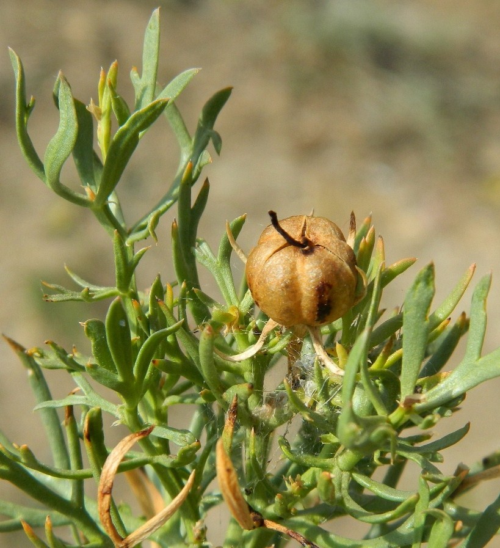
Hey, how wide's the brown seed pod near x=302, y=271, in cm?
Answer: around 1.0 cm
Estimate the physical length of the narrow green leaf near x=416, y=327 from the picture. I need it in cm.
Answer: around 1.1 cm
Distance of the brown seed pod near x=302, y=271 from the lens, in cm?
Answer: around 7.0 cm
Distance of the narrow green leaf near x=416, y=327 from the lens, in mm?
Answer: around 69 mm
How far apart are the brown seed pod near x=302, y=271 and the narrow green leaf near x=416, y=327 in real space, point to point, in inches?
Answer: around 0.4 in
